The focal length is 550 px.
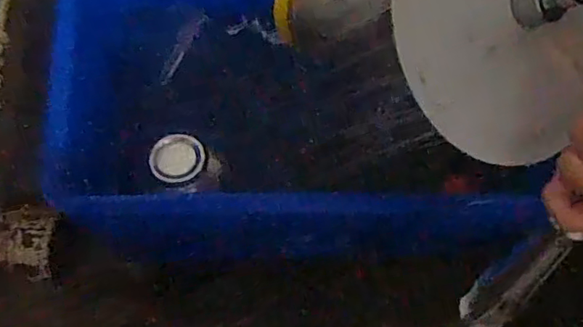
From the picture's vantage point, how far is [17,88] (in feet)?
2.465

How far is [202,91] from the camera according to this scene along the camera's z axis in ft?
2.106

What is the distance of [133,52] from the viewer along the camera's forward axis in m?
0.624

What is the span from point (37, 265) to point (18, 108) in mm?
229

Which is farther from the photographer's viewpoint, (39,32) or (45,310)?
(39,32)

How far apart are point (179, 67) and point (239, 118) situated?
0.092 meters

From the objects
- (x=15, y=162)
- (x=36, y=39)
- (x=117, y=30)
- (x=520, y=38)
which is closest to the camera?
(x=520, y=38)

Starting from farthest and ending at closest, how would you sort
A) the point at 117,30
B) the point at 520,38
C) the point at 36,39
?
the point at 36,39, the point at 117,30, the point at 520,38

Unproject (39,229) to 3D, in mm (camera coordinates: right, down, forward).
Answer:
(-313, 82, 676)

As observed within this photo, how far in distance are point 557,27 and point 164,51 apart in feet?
1.422

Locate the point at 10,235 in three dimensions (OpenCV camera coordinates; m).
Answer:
(-0.342, 0.087, 0.660)

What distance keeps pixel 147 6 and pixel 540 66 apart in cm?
43.9

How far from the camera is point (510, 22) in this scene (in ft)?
1.062

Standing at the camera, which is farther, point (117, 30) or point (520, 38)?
point (117, 30)

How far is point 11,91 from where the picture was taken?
0.741 metres

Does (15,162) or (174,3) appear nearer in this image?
(174,3)

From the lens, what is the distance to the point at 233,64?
651 mm

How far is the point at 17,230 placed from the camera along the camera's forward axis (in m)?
0.665

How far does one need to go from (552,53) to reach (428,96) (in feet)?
0.253

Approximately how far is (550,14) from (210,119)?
1.310ft

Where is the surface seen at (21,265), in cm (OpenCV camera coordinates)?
(-32.2, 12.2, 64.7)

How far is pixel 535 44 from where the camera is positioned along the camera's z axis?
327mm

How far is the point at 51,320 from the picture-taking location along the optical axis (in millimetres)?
622
